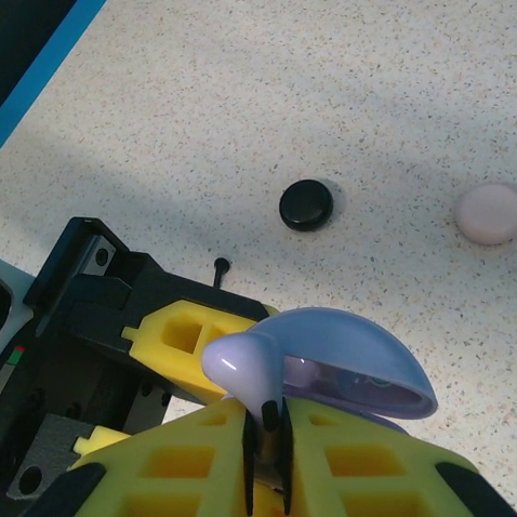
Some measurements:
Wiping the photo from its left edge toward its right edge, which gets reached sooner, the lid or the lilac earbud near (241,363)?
The lilac earbud
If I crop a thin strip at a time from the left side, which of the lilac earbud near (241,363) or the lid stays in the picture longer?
The lid
